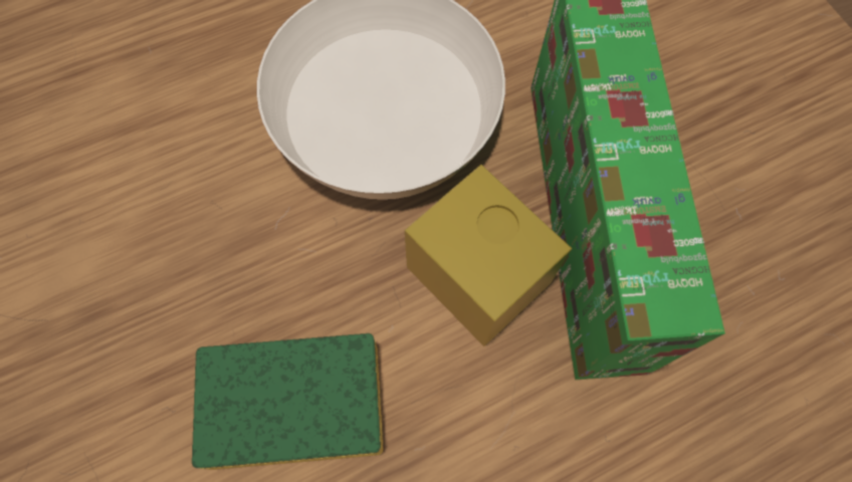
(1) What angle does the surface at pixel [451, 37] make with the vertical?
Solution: 22 degrees
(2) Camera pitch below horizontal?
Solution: 69 degrees
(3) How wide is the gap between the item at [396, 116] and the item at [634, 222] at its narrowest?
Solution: 0.9 in
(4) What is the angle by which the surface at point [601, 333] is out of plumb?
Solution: 0 degrees
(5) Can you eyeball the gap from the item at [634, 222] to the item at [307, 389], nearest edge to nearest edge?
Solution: 4.2 in
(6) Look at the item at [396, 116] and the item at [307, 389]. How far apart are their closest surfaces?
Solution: 3.0 in
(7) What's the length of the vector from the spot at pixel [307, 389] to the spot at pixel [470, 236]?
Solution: 4.4 in
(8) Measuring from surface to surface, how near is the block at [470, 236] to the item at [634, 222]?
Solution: 0.2 in
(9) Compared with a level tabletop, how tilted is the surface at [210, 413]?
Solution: 0 degrees
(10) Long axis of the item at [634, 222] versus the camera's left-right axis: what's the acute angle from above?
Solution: 86 degrees
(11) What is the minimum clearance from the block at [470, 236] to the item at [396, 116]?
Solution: 0.6 in
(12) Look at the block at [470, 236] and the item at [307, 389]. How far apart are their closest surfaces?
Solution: 1.7 in
